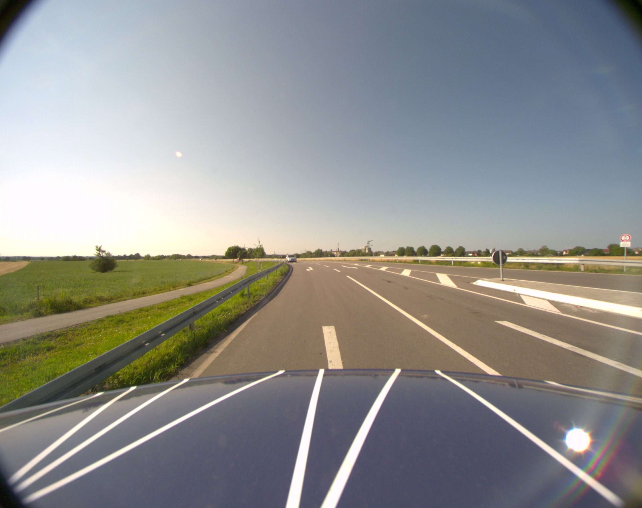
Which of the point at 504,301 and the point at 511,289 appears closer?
the point at 504,301

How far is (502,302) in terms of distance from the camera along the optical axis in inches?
269

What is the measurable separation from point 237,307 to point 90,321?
6597mm

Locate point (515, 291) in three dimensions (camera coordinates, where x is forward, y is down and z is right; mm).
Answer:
(7726, 1199, 6612)

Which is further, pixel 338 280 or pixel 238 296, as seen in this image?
pixel 338 280

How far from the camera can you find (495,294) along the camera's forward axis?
7861mm

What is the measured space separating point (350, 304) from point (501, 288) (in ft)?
18.9

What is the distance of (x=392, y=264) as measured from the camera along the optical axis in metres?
26.1

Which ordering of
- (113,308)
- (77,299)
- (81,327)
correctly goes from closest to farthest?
(81,327) < (113,308) < (77,299)

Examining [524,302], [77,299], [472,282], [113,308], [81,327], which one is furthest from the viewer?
[77,299]

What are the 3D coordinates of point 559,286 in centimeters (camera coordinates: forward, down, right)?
(889, 117, 936)

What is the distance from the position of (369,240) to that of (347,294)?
38273 millimetres

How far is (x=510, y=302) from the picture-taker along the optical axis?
6.64 meters

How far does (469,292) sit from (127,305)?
1696 cm

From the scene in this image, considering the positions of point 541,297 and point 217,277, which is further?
point 217,277

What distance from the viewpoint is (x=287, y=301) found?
8.02 m

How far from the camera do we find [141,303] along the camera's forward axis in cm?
1300

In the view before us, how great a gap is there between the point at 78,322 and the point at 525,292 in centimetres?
1619

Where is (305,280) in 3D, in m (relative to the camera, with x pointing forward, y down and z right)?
(13.77, 1.45, -1.04)

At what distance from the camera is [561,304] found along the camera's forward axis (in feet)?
20.0

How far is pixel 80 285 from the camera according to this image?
2031 centimetres

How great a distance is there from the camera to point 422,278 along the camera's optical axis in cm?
1245

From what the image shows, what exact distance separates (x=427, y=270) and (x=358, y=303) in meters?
11.3
